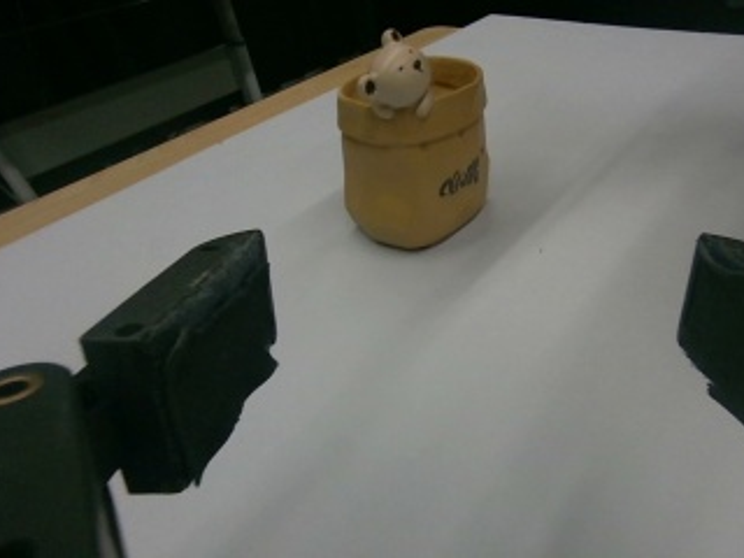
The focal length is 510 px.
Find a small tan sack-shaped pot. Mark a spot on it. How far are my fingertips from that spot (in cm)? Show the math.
Where the fingertips would meet: pixel (489, 288), depth ≈ 11.2 cm
Small tan sack-shaped pot: pixel (415, 156), depth ≈ 23.9 cm
Ahead = object depth - fingertip depth = 23.9 - 11.2 = 12.7 cm
Right of the fingertips ≈ -2.4 cm
Down from the fingertips ≈ -6.0 cm
Total distance = √(ahead² + right² + down²) = √(12.7² + (-2.4)² + (-6.0)²) = 14.2 cm
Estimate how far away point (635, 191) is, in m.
0.301
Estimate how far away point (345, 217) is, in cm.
30.7
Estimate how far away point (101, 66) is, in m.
1.478
